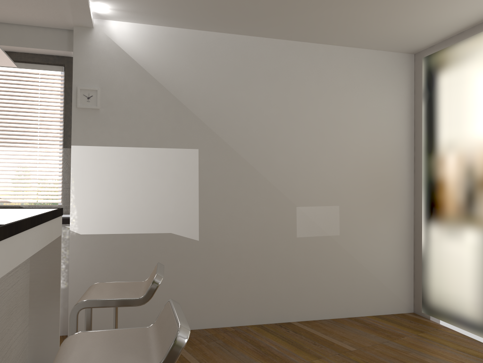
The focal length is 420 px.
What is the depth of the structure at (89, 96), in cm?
360.2
